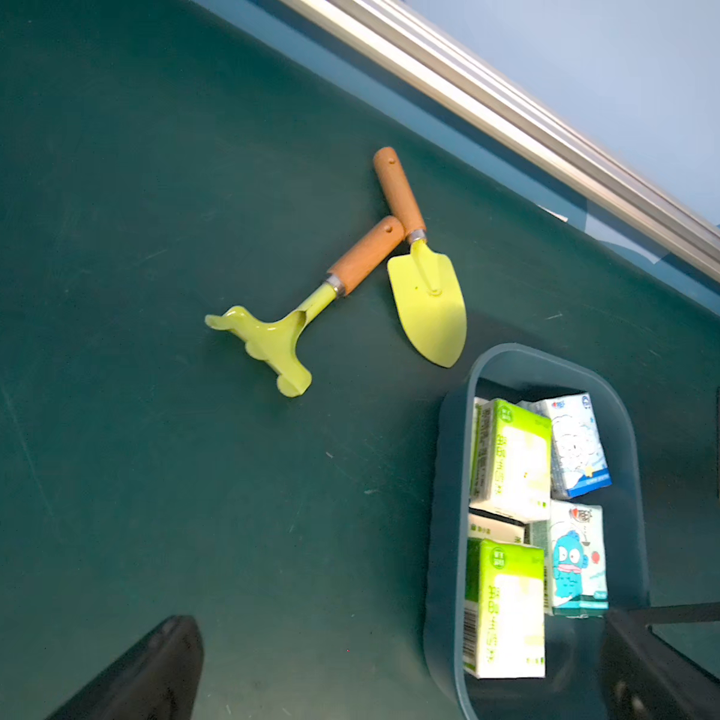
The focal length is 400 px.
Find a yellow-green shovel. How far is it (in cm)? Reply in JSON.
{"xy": [425, 286], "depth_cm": 33.3}
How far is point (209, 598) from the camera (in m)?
0.23
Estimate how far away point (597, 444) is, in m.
0.32
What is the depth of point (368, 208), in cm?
34.3
